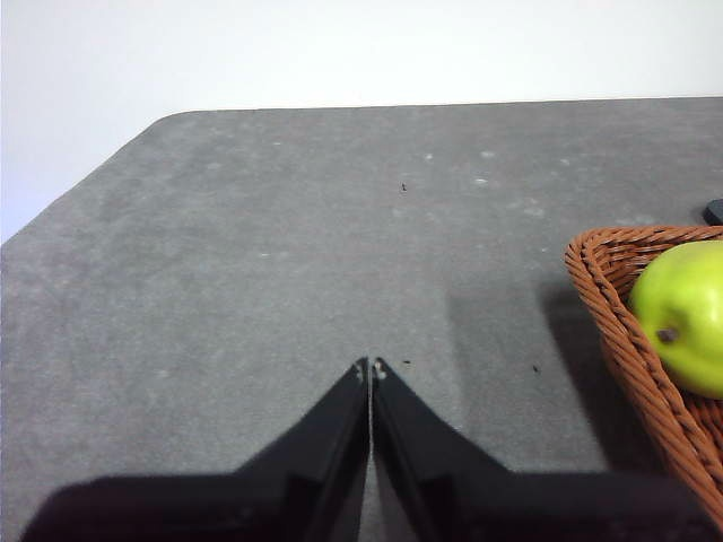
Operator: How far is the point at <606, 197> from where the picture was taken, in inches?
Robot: approx. 18.5 in
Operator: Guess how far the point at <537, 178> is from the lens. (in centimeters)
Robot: approx. 50.8 cm
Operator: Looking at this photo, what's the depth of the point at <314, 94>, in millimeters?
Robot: approx. 726 mm
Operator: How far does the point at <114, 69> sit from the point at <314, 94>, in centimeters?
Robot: approx. 27.6 cm
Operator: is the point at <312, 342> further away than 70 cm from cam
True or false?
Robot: false
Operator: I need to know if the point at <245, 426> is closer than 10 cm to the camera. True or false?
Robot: false
